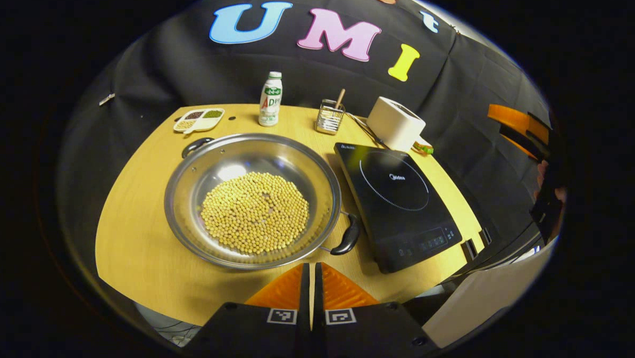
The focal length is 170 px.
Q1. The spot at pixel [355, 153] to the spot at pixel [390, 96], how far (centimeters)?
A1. 69.8 cm

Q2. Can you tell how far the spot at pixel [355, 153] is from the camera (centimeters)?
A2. 41.1 cm

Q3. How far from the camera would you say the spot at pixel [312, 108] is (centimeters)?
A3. 78.3 cm

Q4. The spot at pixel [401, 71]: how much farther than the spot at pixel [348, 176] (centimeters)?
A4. 33.1 cm

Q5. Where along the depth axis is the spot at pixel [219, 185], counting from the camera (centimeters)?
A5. 28.6 cm

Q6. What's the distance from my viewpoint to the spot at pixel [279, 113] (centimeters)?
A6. 60.1 cm

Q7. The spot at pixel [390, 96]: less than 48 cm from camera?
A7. no

